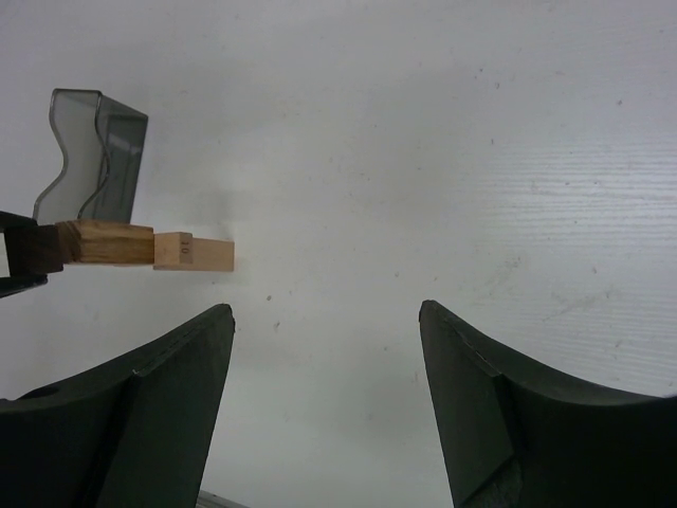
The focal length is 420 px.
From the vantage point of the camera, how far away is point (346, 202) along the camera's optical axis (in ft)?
1.226

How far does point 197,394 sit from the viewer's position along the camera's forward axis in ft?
0.367

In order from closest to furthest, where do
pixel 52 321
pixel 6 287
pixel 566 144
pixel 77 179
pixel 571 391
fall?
pixel 571 391 → pixel 6 287 → pixel 566 144 → pixel 77 179 → pixel 52 321

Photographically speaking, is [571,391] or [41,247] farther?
[41,247]

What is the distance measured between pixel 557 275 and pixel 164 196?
15.70 inches

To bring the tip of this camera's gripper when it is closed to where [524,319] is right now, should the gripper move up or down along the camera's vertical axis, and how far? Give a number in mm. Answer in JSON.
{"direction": "down", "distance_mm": 27}

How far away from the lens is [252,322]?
0.410 m

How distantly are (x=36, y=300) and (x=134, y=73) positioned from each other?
0.325 m

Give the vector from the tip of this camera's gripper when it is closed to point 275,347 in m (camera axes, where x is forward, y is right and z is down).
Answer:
(0.249, -0.057, 0.067)

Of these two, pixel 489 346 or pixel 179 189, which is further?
pixel 179 189

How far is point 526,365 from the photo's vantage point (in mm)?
86

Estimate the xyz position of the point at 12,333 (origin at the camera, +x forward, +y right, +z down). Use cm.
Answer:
(57.1, -45.5, 10.7)

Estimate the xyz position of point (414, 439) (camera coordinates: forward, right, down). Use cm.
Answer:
(34.1, 6.0, 15.0)

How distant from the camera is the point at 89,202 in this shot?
0.433m

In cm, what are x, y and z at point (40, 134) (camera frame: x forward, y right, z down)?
(56.2, -40.8, -16.6)

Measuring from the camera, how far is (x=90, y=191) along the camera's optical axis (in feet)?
1.658

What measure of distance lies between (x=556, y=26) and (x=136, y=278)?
473 mm

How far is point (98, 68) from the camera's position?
518mm

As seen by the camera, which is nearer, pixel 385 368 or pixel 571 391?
pixel 571 391

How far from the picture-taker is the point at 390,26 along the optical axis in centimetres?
36.2

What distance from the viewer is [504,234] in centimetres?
31.9

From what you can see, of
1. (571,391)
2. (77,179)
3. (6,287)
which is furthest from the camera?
(77,179)

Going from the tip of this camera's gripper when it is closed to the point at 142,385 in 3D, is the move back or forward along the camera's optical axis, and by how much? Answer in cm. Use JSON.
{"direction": "back", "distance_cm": 6.7}

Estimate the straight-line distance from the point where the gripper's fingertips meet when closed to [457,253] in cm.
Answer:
20.9

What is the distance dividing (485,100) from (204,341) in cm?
29.8

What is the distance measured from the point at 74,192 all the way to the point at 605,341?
1.826 ft

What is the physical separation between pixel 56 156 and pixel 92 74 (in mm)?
118
